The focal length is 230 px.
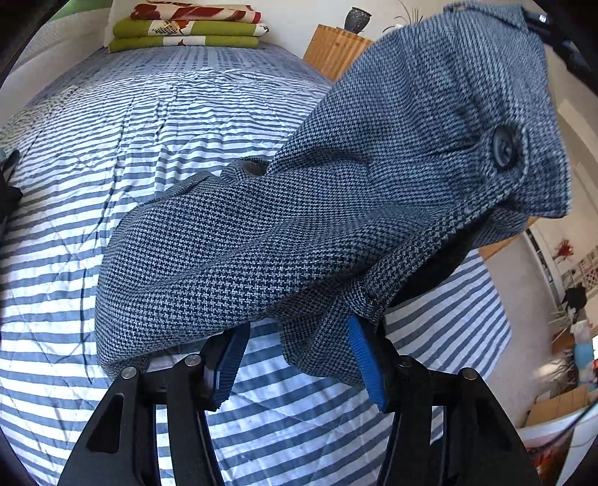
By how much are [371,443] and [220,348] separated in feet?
0.643

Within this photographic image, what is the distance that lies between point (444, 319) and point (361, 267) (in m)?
0.281

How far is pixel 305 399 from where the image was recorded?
0.169 m

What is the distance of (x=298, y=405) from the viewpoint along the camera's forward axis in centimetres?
16.5

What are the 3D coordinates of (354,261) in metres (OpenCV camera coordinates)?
(0.022, 0.003, 0.093)

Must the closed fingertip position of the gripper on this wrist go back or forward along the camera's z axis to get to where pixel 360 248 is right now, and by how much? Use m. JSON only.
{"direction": "back", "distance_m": 0.038}

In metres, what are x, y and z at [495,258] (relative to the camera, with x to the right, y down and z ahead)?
(0.554, 0.008, 0.482)

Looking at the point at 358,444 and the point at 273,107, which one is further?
the point at 273,107

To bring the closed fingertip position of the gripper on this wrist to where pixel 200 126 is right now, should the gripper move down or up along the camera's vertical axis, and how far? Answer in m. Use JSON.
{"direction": "up", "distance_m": 0.226}

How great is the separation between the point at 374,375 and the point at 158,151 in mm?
312

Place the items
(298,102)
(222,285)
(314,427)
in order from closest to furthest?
(222,285) < (314,427) < (298,102)

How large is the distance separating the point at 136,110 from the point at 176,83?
153 mm

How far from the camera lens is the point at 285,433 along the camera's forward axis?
5.81 inches

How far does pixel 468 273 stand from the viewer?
37.9 cm

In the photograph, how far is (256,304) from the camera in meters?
0.088

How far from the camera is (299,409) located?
0.532ft

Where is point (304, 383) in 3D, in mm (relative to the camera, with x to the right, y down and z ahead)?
(4, 110, 177)

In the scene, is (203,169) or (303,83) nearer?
(203,169)

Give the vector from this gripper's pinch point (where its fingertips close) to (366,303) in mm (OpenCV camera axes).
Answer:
(29, -14, -34)

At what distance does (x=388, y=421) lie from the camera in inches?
7.07

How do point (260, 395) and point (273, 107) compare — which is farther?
point (273, 107)

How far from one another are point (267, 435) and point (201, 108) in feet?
1.476

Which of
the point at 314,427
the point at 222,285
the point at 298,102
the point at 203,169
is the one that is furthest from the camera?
the point at 298,102

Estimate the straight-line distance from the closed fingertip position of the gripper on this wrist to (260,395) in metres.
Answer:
0.088

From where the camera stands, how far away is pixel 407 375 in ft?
0.212

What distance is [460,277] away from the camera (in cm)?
36.0

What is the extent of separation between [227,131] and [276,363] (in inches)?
12.08
